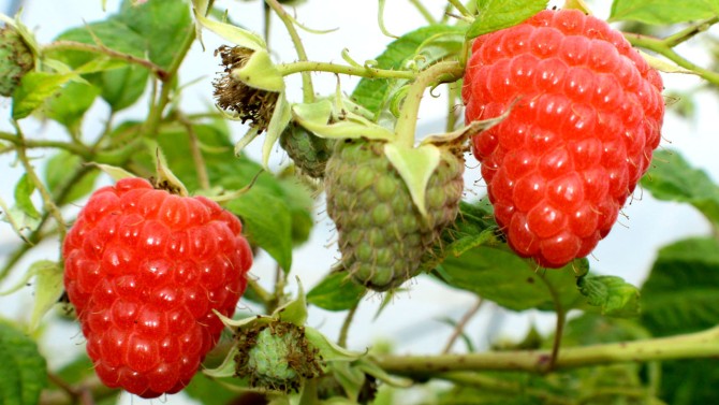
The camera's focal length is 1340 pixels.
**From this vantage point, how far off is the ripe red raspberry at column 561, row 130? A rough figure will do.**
About 14 cm.

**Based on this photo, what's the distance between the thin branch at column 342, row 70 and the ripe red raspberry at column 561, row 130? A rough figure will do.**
About 3 cm.

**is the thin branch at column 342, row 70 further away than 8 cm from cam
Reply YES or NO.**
YES.

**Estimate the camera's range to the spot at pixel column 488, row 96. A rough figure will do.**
About 14 cm.

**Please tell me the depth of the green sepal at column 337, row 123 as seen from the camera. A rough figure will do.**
About 15 cm.

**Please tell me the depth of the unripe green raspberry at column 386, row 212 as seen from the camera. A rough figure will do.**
About 14 cm.

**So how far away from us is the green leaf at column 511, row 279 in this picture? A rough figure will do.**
About 19 cm.

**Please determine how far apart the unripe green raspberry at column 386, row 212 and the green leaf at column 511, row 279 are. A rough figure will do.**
About 6 cm.

